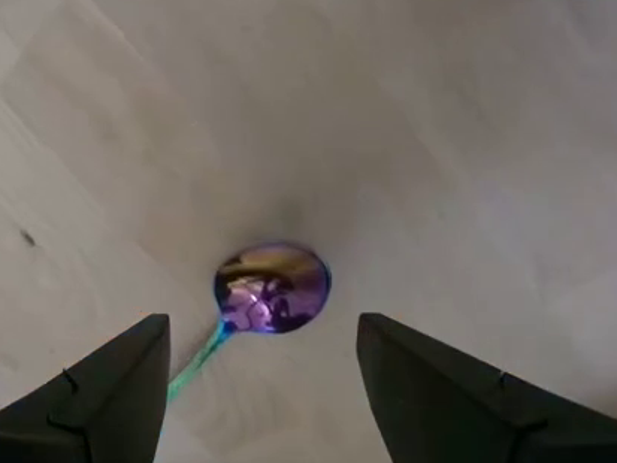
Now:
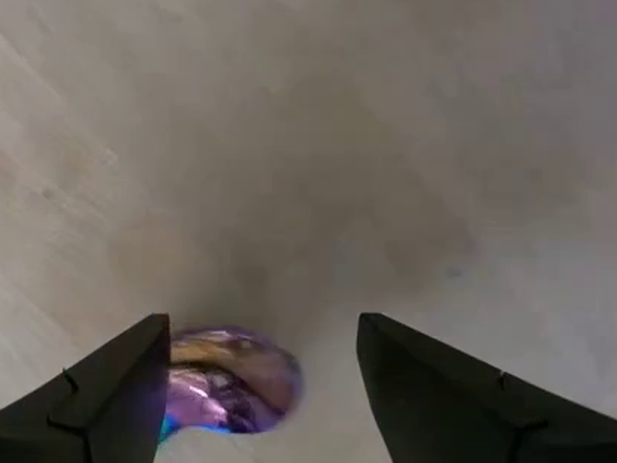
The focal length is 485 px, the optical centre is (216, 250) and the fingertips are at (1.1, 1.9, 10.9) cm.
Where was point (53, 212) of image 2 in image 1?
[148, 165]
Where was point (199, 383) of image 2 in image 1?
[255, 291]
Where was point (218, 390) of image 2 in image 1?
[268, 293]
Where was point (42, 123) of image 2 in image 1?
[145, 97]
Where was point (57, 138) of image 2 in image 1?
[155, 108]
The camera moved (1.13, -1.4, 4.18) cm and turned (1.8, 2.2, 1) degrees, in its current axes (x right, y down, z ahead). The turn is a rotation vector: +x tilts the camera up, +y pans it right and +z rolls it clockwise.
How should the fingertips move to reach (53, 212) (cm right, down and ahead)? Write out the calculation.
Match in image 1: (148, 165)
Lens distortion: small
Without the rotation = (148, 165) rotated by (-1.8, -2.2, -1) degrees = (128, 182)
Shift in x = 128 - 53 = 75 px
Pixels from centre = 128 - 216 = -88 px
Depth = (focal length * move right - pixels from centre * move ahead) / shift = (485 * 1.13 - (-88) * 4.18) / 75 = (548.05 - (-367.84)) / 75 = 915.89 / 75 = 12.2 cm
Right of the camera = (x - centre x) * depth / focal length = (53 - 216) * 12.2 / 485 = -4.1 cm
Down from the camera = (y - centre y) * depth / focal length = (212 - 250) * 12.2 / 485 = -1.0 cm
Offset = (right, down, depth) - fingertips = (-4.1, -1.0, 12.2) - (1.1, 1.9, 10.9) = (-5.2, -2.9, 1.3) cm
Would the fingertips close on that exact spot? no
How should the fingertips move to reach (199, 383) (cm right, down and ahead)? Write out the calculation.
Match in image 1: (255, 291)
Lens distortion: small
Without the rotation = (255, 291) rotated by (-1.8, -2.2, -1) degrees = (237, 306)
Shift in y = 306 - 383 = -77 px
Pixels from centre = 306 - 250 = 56 px
Depth = (focal length * move down - pixels from centre * move ahead) / shift = (485 * (-1.4) - 56 * 4.18) / (-77) = (-679 - 234.08) / (-77) = -913.08 / (-77) = 11.9 cm
Right of the camera = (x - centre x) * depth / focal length = (199 - 216) * 11.9 / 485 = -0.4 cm
Down from the camera = (y - centre y) * depth / focal length = (383 - 250) * 11.9 / 485 = 3.3 cm
Offset = (right, down, depth) - fingertips = (-0.4, 3.3, 11.9) - (1.1, 1.9, 10.9) = (-1.5, 1.4, 1.0) cm
Would the fingertips close on that exact spot? maybe
